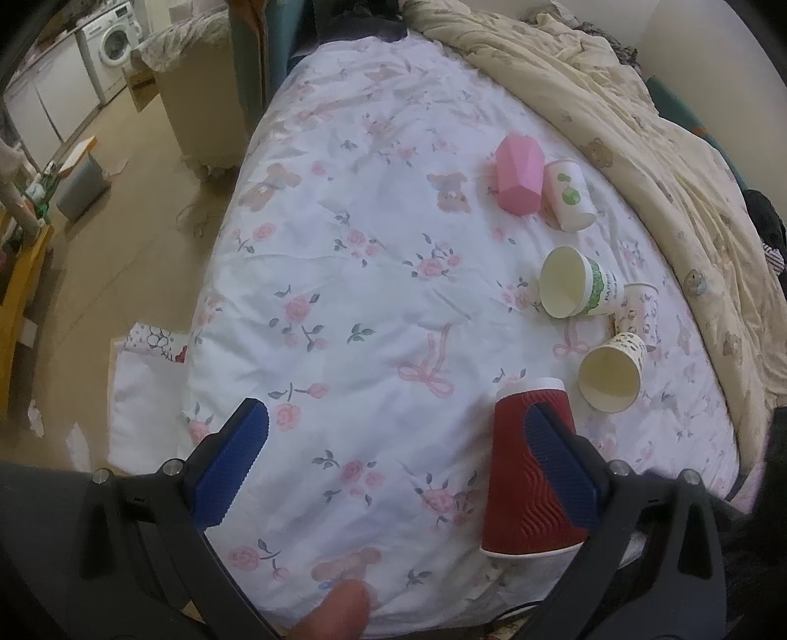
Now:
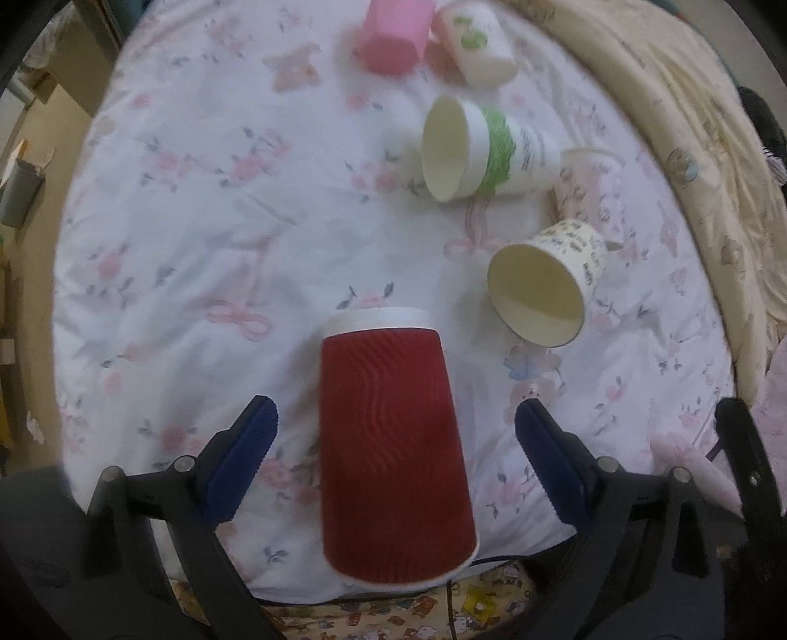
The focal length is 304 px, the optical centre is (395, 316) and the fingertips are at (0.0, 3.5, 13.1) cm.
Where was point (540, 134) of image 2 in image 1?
[613, 274]
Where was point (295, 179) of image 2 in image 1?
[467, 287]
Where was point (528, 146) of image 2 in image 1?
[609, 284]
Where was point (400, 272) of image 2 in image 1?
[530, 362]
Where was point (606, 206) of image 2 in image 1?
[648, 322]
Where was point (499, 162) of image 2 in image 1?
[595, 295]
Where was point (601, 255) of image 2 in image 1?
[645, 354]
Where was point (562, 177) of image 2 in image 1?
[622, 303]
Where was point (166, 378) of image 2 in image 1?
[358, 417]
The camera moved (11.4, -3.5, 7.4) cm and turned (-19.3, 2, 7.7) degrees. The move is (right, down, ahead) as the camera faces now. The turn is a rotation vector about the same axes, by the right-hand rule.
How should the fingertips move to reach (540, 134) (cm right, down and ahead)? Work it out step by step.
In image 1: (613, 274)
Lens distortion: too large to triangulate
Depth ≈ 15.9 cm
Right of the camera ≈ 9.7 cm
Down from the camera ≈ -12.2 cm
Offset = (right, down, depth) - fingertips = (9.7, -12.2, 15.9) - (0.0, 3.5, 13.1) = (9.7, -15.7, 2.8) cm
Between the fingers? no
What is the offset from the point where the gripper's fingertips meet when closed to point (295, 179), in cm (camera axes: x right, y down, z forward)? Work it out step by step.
In image 1: (467, 287)
Lens distortion: too large to triangulate
Depth ≈ 18.0 cm
Right of the camera ≈ -6.6 cm
Down from the camera ≈ -9.1 cm
Offset = (right, down, depth) - fingertips = (-6.6, -9.1, 18.0) - (0.0, 3.5, 13.1) = (-6.6, -12.6, 4.9) cm
Between the fingers? no
